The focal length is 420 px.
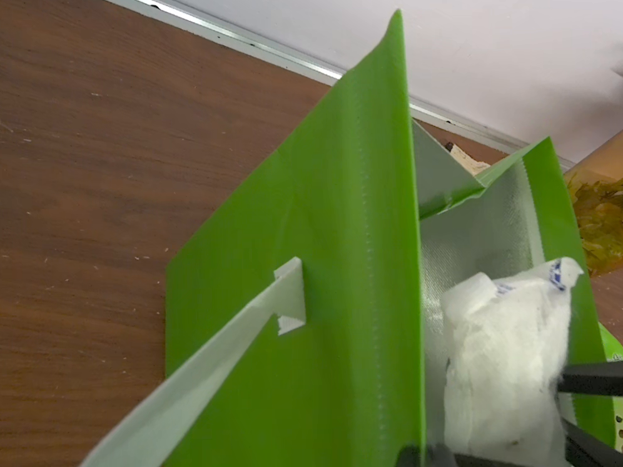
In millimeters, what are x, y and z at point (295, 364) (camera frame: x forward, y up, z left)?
(152, -42, 3)

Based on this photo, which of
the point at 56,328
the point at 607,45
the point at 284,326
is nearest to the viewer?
the point at 284,326

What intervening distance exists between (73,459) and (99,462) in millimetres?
224

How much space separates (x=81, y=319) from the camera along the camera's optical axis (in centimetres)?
33.6

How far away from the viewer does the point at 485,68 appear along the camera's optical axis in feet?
1.634

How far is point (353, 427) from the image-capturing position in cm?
11.8

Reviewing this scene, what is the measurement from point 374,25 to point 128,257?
0.333 m

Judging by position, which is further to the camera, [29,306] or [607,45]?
[607,45]

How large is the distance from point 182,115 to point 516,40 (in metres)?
0.378

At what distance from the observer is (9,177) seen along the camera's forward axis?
356mm

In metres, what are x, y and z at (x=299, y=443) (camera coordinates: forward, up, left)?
(0.145, -0.064, 0.002)

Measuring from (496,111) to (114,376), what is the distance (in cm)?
52.5

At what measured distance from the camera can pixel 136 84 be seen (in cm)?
41.6

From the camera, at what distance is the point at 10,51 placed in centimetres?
39.2

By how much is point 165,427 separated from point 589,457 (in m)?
0.165

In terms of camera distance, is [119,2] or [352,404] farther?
[119,2]

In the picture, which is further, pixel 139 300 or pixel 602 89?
pixel 602 89

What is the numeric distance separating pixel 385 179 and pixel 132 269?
0.940 feet

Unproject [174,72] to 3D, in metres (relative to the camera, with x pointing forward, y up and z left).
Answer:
(0.434, 0.143, 0.122)

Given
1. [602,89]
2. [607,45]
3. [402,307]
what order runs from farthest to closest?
[602,89] → [607,45] → [402,307]

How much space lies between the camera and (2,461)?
0.979 feet

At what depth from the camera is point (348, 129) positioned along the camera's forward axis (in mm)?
136

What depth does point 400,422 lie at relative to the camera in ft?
0.325
